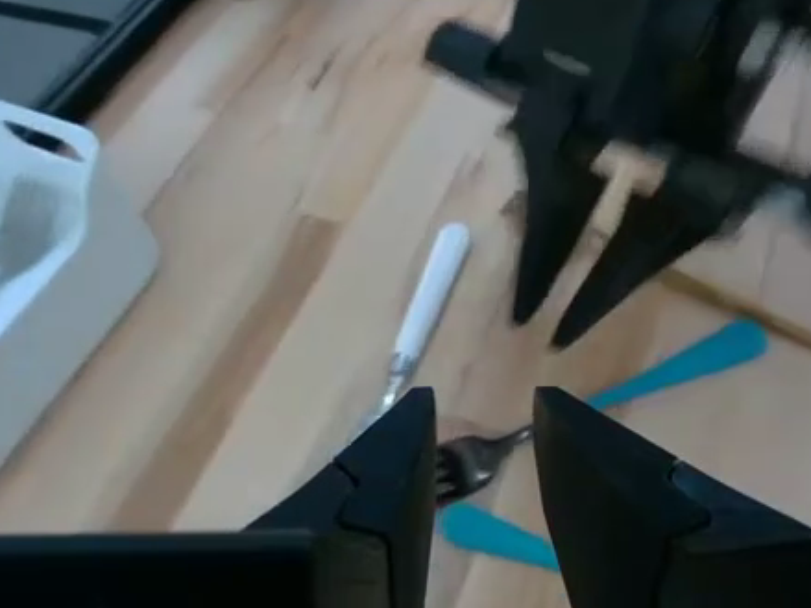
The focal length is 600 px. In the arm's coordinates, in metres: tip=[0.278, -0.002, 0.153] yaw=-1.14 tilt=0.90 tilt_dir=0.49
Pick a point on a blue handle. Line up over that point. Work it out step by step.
Blue handle: at (501, 538)
Where the gripper would land: (488, 560)
Error right in the picture ≈ 0.006 m
Error up in the picture ≈ 0.008 m
Picture right, in the arm's axes = (cos(yaw), sin(yaw)) = (cos(-1.14), sin(-1.14)) = (0.418, -0.909)
Picture up, in the arm's axes = (-sin(yaw), cos(yaw)) = (0.909, 0.418)
Move = error right * picture right + error up * picture up = 0.006 * (0.418, -0.909) + 0.008 * (0.909, 0.418) = (0.010, -0.002) m
New position = tip + move = (0.278, -0.002) + (0.010, -0.002) = (0.288, -0.004) m
Length of the move = sqrt(0.010^2 + (-0.002)^2) = 0.010 m
Lined up already (within 0.02 m)? 0.010 < 0.02, so yes
